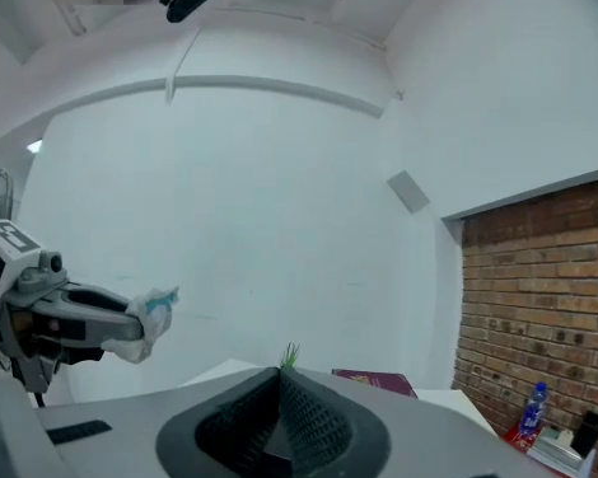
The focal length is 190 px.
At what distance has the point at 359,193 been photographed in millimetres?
1069

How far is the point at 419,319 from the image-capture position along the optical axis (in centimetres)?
95.6

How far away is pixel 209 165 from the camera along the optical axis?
0.896 meters

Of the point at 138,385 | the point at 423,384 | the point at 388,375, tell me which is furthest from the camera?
the point at 423,384

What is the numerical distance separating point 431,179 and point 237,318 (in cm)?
132.2

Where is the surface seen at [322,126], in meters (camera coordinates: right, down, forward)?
(0.149, -0.677, 1.098)

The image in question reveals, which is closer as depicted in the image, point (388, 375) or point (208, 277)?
point (388, 375)

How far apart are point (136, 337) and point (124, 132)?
52.44 inches

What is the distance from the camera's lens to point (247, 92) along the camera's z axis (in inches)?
40.51

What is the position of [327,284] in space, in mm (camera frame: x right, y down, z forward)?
(144, 221, 931)

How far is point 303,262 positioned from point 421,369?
92.6 cm

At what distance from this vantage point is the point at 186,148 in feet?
2.901

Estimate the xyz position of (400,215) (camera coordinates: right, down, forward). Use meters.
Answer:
(0.612, -0.152, 1.120)

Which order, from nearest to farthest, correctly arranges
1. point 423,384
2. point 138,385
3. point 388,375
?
point 388,375
point 138,385
point 423,384

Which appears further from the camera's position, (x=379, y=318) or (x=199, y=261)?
(x=379, y=318)

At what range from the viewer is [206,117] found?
0.940m

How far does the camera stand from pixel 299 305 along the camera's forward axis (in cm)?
87.9

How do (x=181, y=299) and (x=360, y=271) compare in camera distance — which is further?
(x=360, y=271)

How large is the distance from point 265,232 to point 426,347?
1078mm

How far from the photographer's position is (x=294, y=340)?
0.843 meters

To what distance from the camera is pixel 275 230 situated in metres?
0.916

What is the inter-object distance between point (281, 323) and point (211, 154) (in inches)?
36.37

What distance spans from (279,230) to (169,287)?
59.0cm
